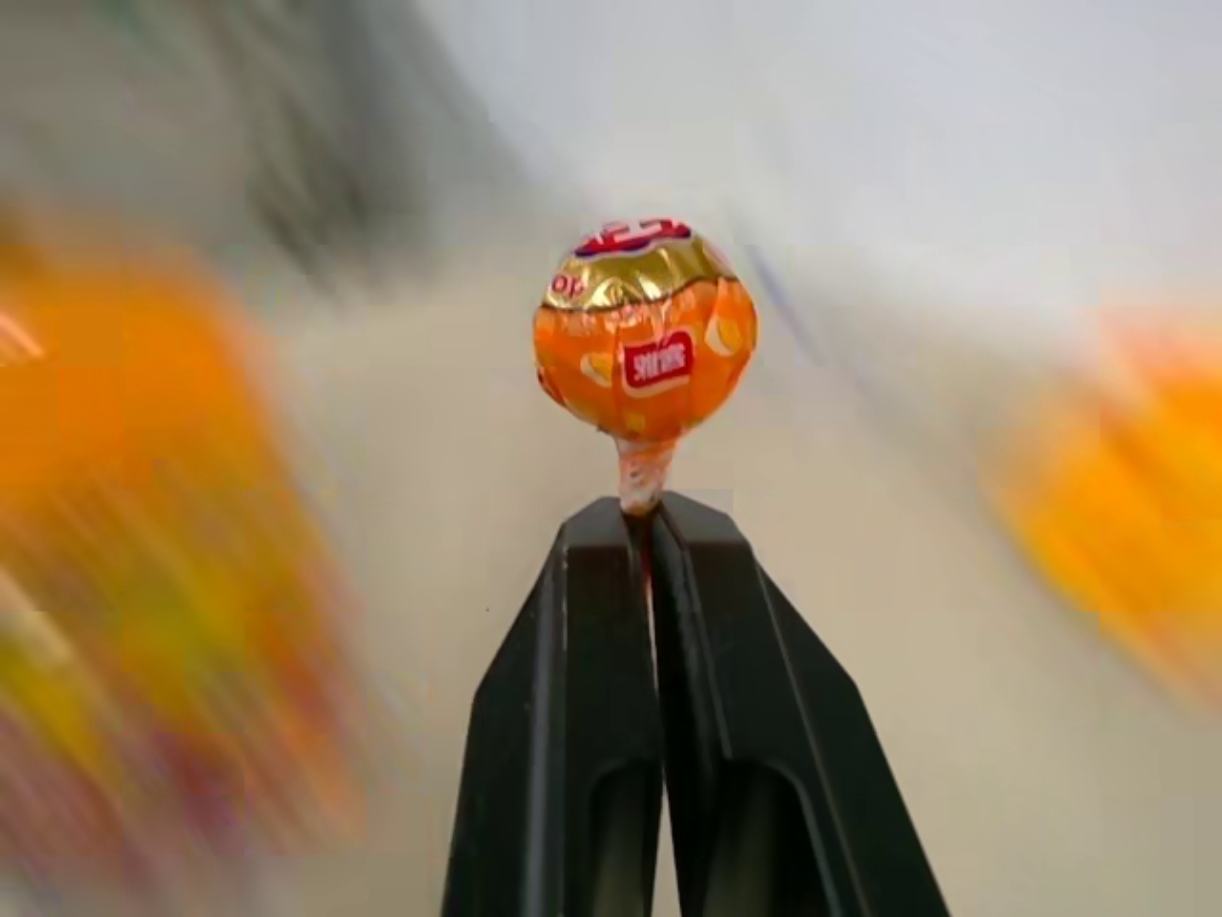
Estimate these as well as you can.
Quick one: is the orange-wrapped lollipop at (644, 335) under 0.5 inches wide? Answer: No
Give the depth of the orange-wrapped lollipop at (644, 335) relative to the camera. Roughly is fine. Don't use digits. Answer: Three inches
